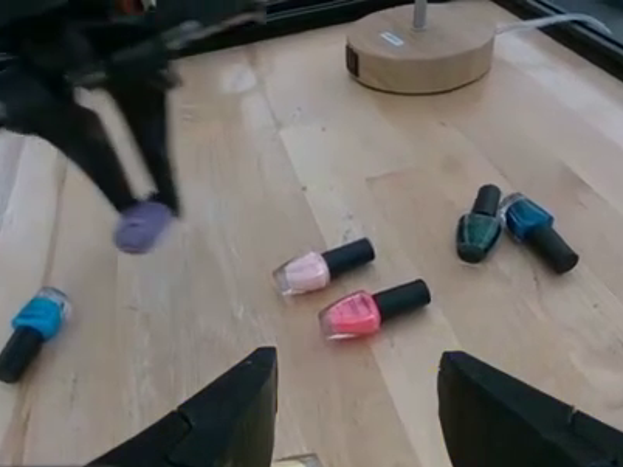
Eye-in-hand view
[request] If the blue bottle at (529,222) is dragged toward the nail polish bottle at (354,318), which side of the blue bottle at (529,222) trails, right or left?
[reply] right
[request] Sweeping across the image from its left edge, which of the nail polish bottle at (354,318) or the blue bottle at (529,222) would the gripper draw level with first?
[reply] the nail polish bottle
